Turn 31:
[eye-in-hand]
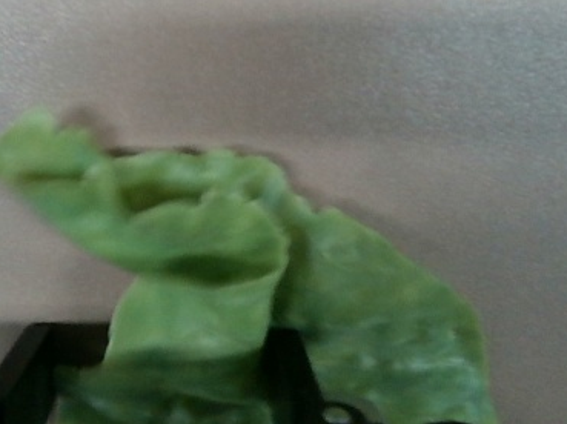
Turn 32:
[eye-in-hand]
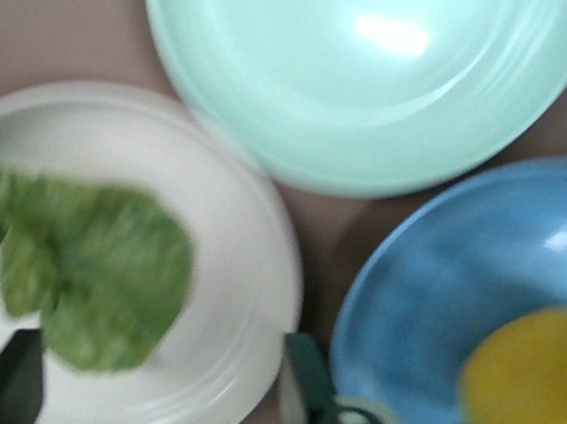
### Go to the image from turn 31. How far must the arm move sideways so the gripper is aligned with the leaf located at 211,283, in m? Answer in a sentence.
The left-right offset of the leaf located at 211,283 with respect to the end effector is 0.013 m right.

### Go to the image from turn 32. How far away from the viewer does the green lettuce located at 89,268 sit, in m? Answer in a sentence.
From where the picture was taken, the green lettuce located at 89,268 is about 0.289 m away.

